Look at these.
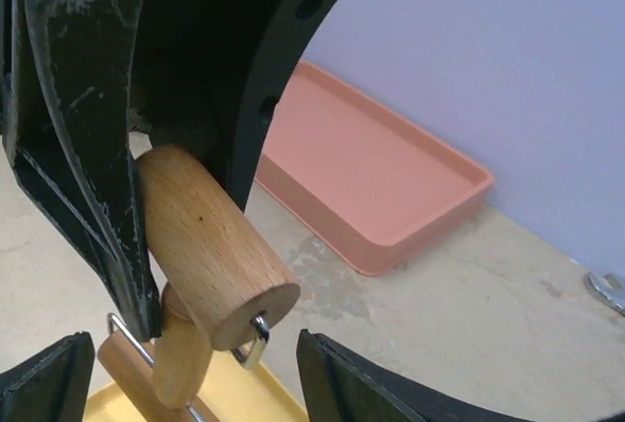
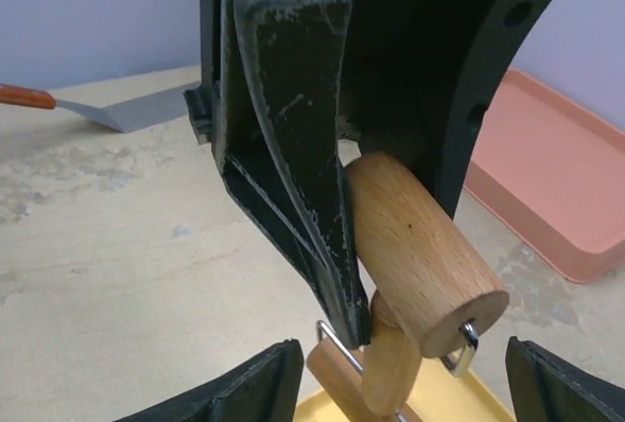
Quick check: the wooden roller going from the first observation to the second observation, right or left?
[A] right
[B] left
[A]
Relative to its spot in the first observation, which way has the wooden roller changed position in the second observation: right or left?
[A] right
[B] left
[A]
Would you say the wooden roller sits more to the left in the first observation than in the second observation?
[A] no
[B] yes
[B]
